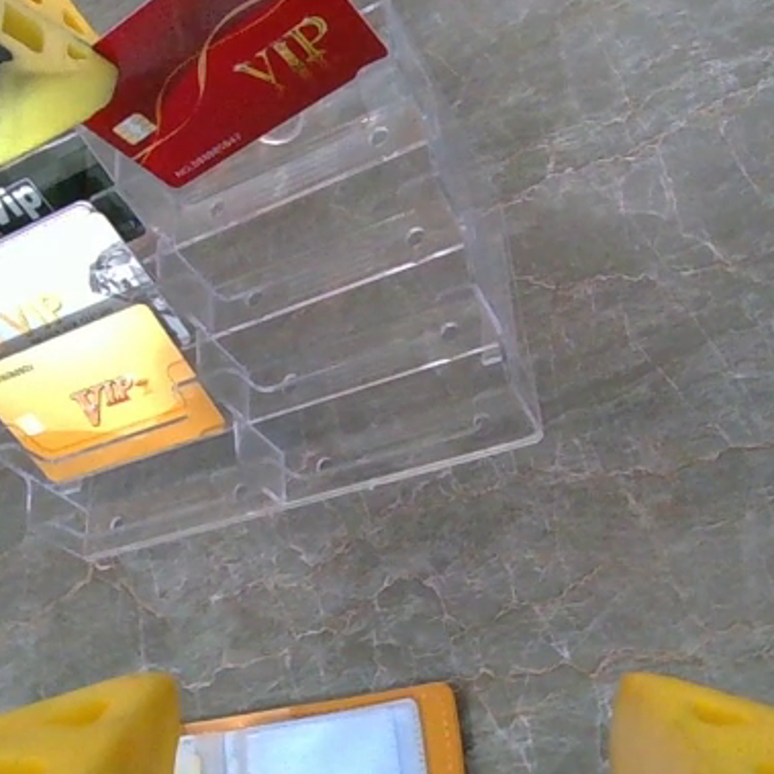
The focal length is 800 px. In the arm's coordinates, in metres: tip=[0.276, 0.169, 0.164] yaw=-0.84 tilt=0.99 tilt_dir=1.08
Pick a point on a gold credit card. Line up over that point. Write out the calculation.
Gold credit card: at (111, 378)
Where the gripper would land: (649, 759)
Offset right in the picture ≈ -0.159 m
Offset up in the picture ≈ 0.125 m
Picture right, in the arm's axes = (cos(yaw), sin(yaw)) = (cos(-0.84), sin(-0.84)) = (0.667, -0.745)
Picture up, in the arm's axes = (-sin(yaw), cos(yaw)) = (0.745, 0.667)
Move = offset right × picture right + offset up × picture up = -0.159 × (0.667, -0.745) + 0.125 × (0.745, 0.667) = (-0.013, 0.202) m
New position = tip + move = (0.276, 0.169) + (-0.013, 0.202) = (0.263, 0.371) m
Distance to move = √((-0.013)² + 0.202²) = 0.202 m
Lined up before the move (within 0.02 m)? 0.202 ≥ 0.02, so no
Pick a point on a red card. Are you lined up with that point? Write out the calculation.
Red card: at (256, 35)
Where the gripper would land: (649, 759)
Offset right in the picture ≈ -0.056 m
Offset up in the picture ≈ 0.173 m
Picture right, in the arm's axes = (cos(yaw), sin(yaw)) = (cos(-0.84), sin(-0.84)) = (0.667, -0.745)
Picture up, in the arm's axes = (-sin(yaw), cos(yaw)) = (0.745, 0.667)
Move = offset right × picture right + offset up × picture up = -0.056 × (0.667, -0.745) + 0.173 × (0.745, 0.667) = (0.092, 0.157) m
New position = tip + move = (0.276, 0.169) + (0.092, 0.157) = (0.368, 0.326) m
Distance to move = √(0.092² + 0.157²) = 0.182 m
Lined up (within 0.02 m)? 0.182 ≥ 0.02, so no
